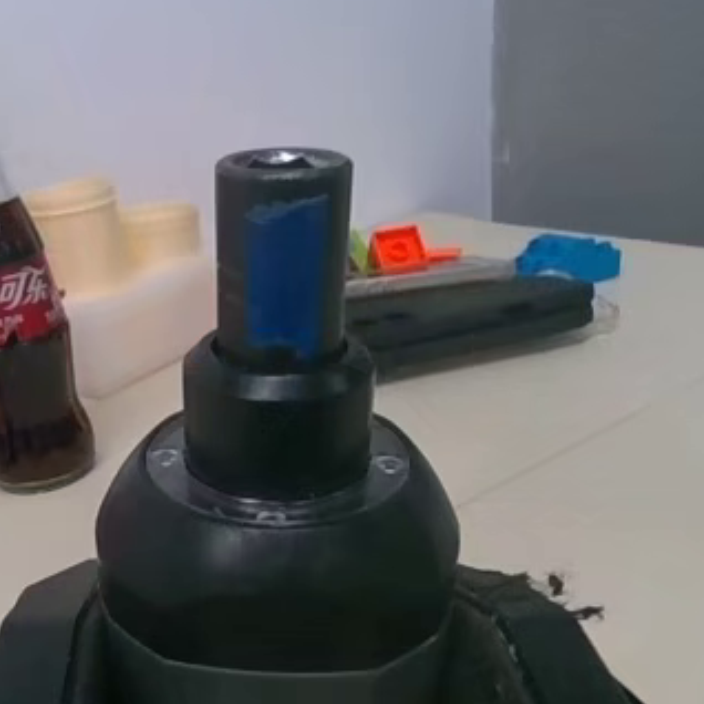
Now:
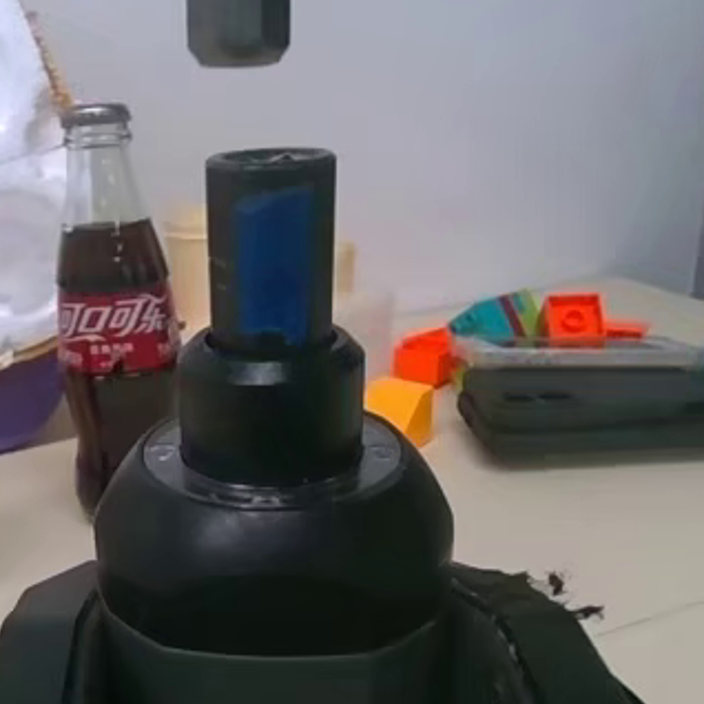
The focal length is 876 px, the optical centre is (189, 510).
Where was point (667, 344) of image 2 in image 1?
[479, 261]
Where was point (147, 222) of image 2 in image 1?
[17, 201]
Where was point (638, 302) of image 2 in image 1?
[449, 229]
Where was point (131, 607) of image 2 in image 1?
on the gripper
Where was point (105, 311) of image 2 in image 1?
out of view
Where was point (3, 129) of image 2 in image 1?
out of view
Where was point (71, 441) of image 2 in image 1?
out of view
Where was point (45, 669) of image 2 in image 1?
on the gripper
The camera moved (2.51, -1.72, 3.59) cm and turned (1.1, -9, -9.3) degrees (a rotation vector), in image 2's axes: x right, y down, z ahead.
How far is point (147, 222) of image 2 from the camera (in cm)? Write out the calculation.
In image 1: (17, 201)
Lens distortion: small
Corrected for the turn = (17, 201) rotated by (-1.1, 9, 9.3) degrees = (206, 212)
Parallax in x = 206 - 147 = 59 px
Pixels from centre = 206 - 189 = 17 px
Depth = (focal length * move right - pixels from centre * move ahead) / parallax = (876 * 2.51 - 17 * 3.59) / 59 = (2198.76 - 61.03) / 59 = 2137.73 / 59 = 36.2 cm
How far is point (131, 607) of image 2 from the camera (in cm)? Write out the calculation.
In image 1: it moves with the camera, so can't triangulate
Depth ~ 8.0 cm
